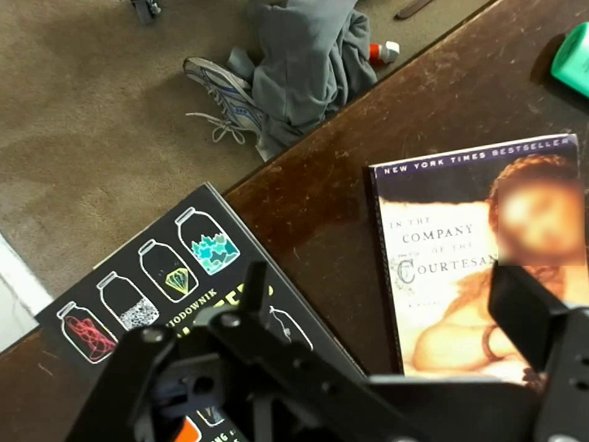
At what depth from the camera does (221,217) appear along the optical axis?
11.68 inches

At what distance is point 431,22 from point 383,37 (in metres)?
0.11

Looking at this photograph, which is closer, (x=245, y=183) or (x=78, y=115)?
(x=245, y=183)

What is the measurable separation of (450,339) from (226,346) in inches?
9.93

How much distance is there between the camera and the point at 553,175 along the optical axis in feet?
1.00

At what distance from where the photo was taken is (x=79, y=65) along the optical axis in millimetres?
1073

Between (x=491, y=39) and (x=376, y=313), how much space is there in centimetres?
21.8

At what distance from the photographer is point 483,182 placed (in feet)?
1.00

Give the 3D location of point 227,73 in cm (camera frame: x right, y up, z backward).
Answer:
(-14.6, 31.9, -98.1)

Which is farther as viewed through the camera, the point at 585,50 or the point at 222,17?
the point at 222,17

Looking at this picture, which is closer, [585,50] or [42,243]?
[585,50]

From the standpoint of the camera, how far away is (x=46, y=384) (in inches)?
13.24

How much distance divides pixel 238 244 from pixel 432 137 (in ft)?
0.53

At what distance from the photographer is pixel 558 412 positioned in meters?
0.07

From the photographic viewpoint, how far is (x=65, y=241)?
1.13 metres

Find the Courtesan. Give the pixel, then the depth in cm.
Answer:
[448,252], 31.1 cm

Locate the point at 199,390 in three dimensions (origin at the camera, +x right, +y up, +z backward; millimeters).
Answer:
(-24, -43, -115)

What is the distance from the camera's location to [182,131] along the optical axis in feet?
3.61
